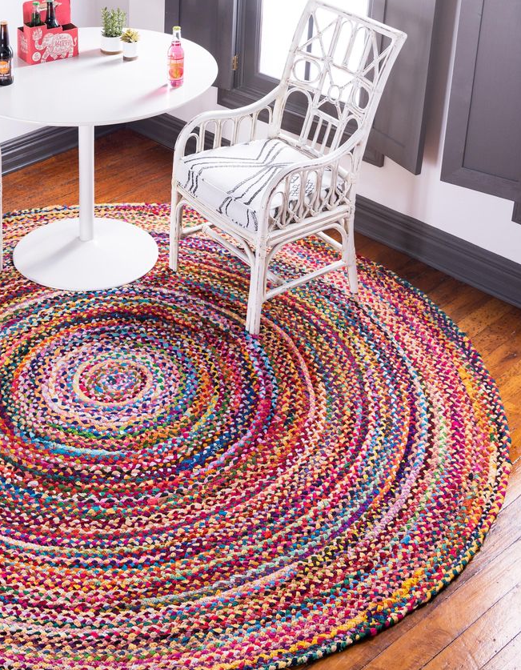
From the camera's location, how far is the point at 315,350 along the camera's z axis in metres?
3.01

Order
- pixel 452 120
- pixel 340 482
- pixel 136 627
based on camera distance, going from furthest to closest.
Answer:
pixel 452 120, pixel 340 482, pixel 136 627

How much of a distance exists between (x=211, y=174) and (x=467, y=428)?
114 centimetres

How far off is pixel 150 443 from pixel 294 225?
33.3 inches

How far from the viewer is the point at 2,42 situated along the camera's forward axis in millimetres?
2883

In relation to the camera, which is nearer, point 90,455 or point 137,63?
point 90,455

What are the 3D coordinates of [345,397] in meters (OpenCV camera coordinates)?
(0.26, 0.19, 2.83)

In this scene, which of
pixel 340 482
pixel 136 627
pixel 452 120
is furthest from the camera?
pixel 452 120

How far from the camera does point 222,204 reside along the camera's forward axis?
9.66ft

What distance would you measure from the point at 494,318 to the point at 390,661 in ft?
4.87

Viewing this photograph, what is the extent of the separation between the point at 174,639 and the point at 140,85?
1.75 metres

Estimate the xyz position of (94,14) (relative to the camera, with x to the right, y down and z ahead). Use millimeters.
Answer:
(-733, -1420, 4073)

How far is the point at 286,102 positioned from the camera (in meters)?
3.70

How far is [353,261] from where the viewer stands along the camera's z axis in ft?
10.6

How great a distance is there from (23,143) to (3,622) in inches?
95.8

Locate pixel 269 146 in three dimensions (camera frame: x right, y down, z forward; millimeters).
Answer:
(30, -652, 3187)

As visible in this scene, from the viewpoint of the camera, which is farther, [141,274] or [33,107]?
[141,274]

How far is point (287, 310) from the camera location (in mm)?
3183

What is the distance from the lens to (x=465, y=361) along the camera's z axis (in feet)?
9.88

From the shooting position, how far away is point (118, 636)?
6.89 feet

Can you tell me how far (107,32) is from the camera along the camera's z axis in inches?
123

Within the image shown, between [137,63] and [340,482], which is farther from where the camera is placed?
[137,63]

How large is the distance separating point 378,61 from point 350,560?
161 centimetres
